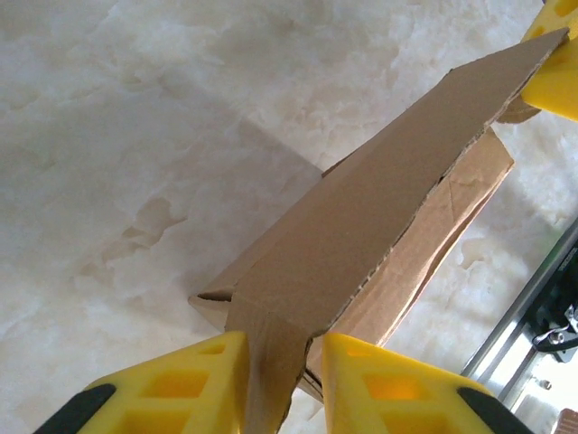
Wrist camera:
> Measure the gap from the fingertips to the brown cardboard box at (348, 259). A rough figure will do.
3 cm
